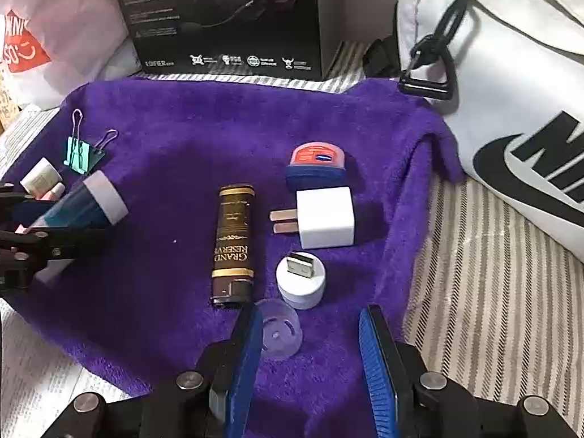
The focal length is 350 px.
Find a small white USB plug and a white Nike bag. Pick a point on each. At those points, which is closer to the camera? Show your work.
Small white USB plug: at (301, 277), depth ≈ 16.1 cm
White Nike bag: at (576, 113), depth ≈ 12.4 cm
Depths: 12.4 < 16.1
Closer: white Nike bag
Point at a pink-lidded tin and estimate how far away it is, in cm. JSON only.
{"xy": [318, 164], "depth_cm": 20.4}
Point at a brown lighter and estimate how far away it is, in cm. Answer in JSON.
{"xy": [233, 246], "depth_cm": 18.7}
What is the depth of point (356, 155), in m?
0.221
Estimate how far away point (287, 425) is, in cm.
14.2
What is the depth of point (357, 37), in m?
0.337
